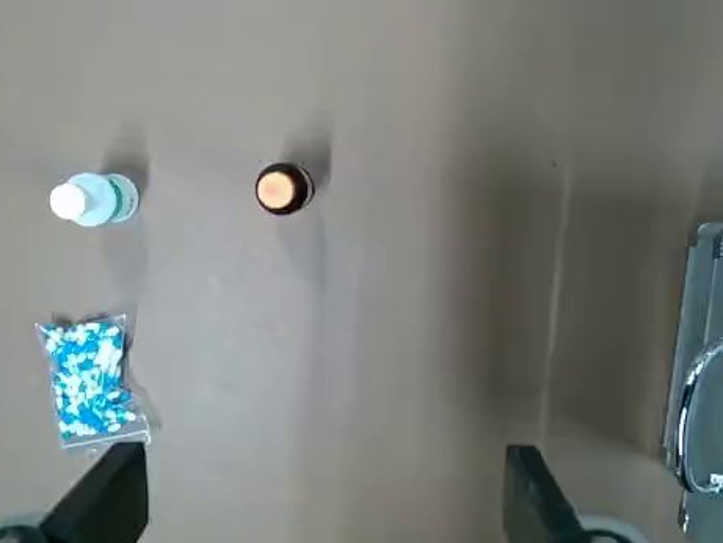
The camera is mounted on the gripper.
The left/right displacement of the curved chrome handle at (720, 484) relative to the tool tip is 0.25 metres to the right.
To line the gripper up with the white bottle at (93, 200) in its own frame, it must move 0.05 metres up.
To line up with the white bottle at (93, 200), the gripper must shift left.
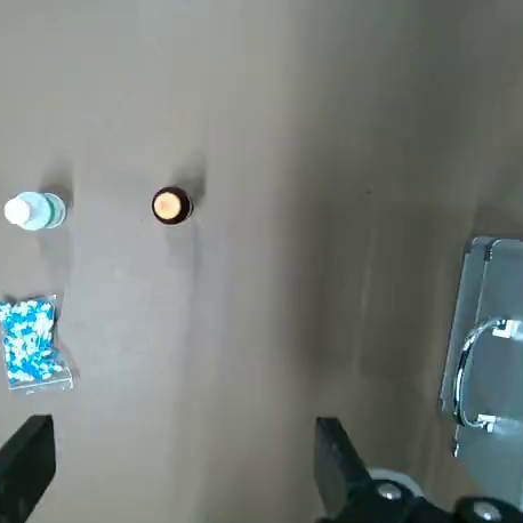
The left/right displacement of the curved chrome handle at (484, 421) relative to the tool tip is 0.27 metres to the right.
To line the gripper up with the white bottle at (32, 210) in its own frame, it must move 0.09 metres up.
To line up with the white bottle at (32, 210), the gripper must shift left.
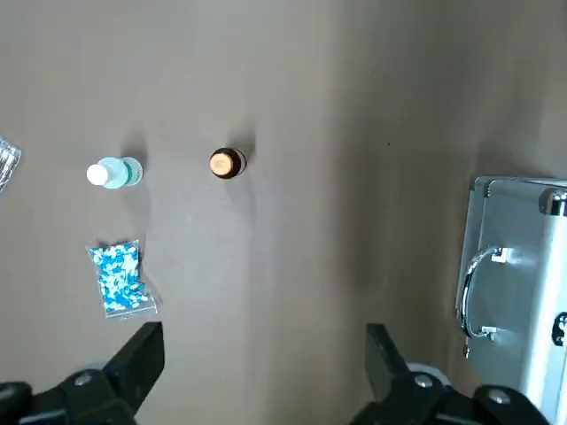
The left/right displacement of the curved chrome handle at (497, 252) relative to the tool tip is 0.24 metres to the right.
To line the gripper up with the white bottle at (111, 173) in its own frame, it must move 0.07 metres up.
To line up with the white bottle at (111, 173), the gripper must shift left.
